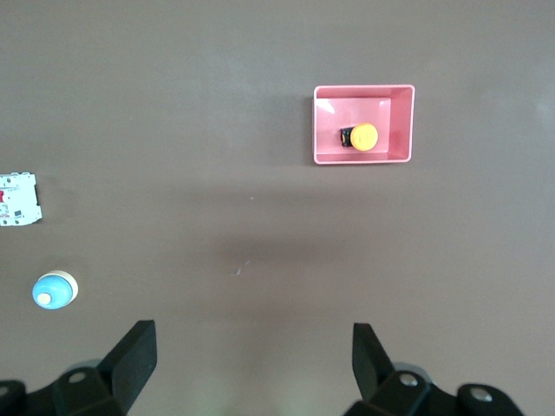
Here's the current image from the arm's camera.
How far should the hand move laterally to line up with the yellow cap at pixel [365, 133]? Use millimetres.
133 to the right
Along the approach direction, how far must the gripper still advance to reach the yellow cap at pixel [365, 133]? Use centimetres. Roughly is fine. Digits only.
32
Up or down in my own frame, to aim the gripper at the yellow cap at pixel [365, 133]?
up
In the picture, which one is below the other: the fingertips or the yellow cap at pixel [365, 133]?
the fingertips
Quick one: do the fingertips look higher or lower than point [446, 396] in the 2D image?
higher
